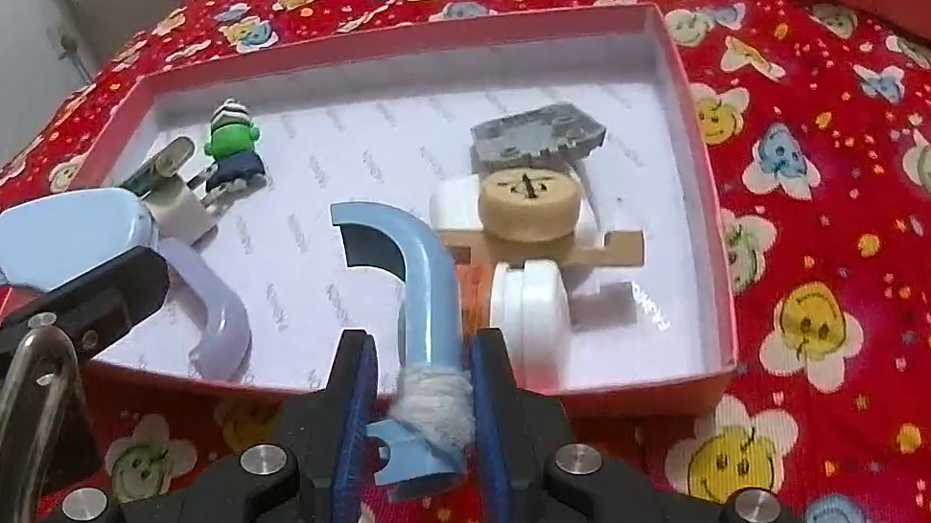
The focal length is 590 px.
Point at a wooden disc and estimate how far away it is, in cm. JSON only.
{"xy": [524, 199], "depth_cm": 17.0}
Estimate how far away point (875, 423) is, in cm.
12.9
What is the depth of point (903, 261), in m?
0.158
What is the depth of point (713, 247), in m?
0.160
